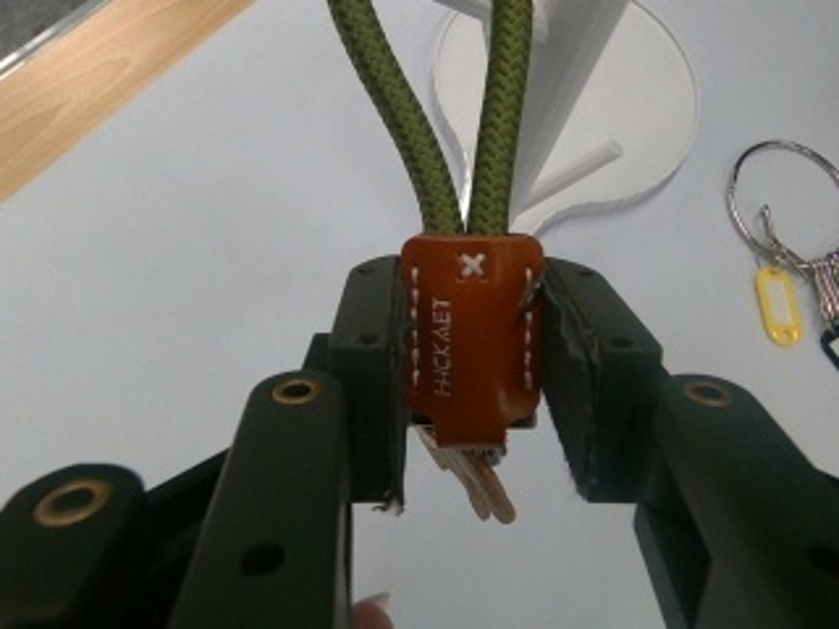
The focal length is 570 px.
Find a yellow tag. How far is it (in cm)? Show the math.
Location: (772, 279)
Endpoints: (771, 269), (787, 343)
Span in pixels = √((787 − 771)² + (343 − 269)²) = 76 px
Physical span ≈ 4.5 cm
Distance = focal length × physical span ÷ span in pixels = 570 × 4.5 ÷ 76 = 33.8 cm
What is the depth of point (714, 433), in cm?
6.8
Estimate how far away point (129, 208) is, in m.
0.31
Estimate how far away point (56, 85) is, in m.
0.35
